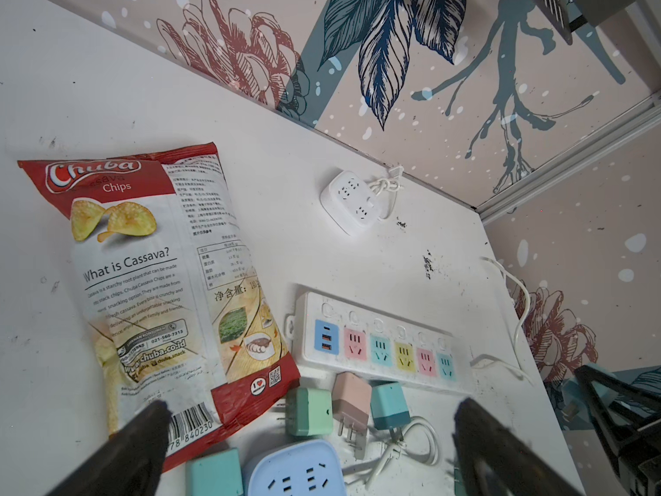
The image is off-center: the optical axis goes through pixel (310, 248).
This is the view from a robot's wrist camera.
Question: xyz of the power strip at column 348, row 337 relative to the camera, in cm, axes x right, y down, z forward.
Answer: (4.7, 10.7, 36.3)

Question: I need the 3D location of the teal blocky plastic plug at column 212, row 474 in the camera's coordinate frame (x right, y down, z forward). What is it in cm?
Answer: (-8.0, 17.4, 23.8)

